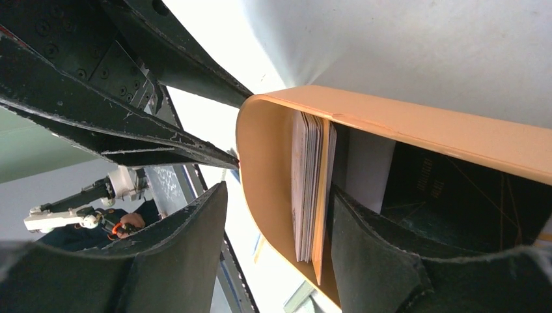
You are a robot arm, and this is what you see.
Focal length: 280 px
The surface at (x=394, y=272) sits 6.3 centimetres from the camera.
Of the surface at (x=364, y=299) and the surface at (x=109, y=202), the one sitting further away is the surface at (x=109, y=202).
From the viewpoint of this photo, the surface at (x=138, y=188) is 98.8 centimetres away.
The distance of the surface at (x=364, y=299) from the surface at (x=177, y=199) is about 55.0 centimetres.
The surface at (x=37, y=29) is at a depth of 11.7 centimetres.
